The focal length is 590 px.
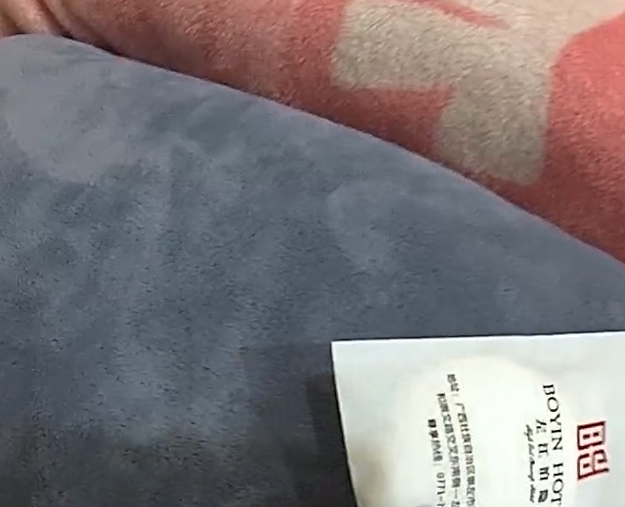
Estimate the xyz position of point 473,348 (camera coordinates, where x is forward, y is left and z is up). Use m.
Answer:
(0.141, -0.040, -0.023)

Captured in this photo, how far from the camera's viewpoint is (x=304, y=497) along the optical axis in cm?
13.0

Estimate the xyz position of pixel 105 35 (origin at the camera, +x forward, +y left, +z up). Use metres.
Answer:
(0.266, 0.104, 0.111)

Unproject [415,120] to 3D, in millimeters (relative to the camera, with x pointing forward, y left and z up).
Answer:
(217, -37, 51)

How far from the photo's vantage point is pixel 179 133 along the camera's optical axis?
0.656 ft

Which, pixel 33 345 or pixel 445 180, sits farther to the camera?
pixel 445 180

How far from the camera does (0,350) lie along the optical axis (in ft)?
0.47

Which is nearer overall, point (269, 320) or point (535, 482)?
point (535, 482)

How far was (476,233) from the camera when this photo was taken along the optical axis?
0.18 m

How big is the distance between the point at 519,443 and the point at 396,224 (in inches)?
3.15

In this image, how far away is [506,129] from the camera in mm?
202

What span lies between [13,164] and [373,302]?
0.13m

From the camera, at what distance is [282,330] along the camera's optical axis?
6.19 inches

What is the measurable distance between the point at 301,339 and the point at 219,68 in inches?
5.58

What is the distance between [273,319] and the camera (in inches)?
6.26

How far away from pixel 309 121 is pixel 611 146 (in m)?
0.11

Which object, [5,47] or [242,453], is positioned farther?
[5,47]

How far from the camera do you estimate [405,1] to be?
8.09 inches

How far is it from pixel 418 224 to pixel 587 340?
6.3 cm

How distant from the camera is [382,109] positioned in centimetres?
22.0

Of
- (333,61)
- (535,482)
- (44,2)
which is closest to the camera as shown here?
(535,482)

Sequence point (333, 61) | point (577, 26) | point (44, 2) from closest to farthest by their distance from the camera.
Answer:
point (577, 26) < point (333, 61) < point (44, 2)

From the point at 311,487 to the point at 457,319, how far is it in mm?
66
